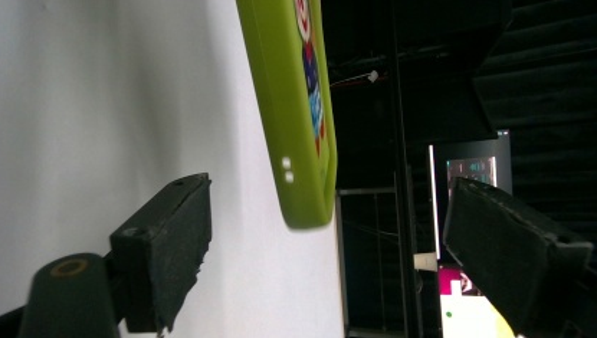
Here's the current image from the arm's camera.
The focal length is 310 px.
Say the depth of the spot at pixel (532, 252). Roughly is fine.
=> 7 cm
Say the depth of the spot at pixel (85, 248). Roughly is fine.
=> 11 cm
Say the depth of the spot at pixel (124, 39). Roughly is fine.
=> 13 cm
Say the depth of the spot at pixel (558, 206). Roughly is fine.
=> 195 cm
Say the depth of the spot at pixel (154, 92). Roughly is fine.
=> 14 cm
Say the depth of the spot at pixel (28, 33). Roughly is fine.
=> 10 cm
What's the depth to the spot at pixel (235, 32)? Roughly is fine.
=> 22 cm
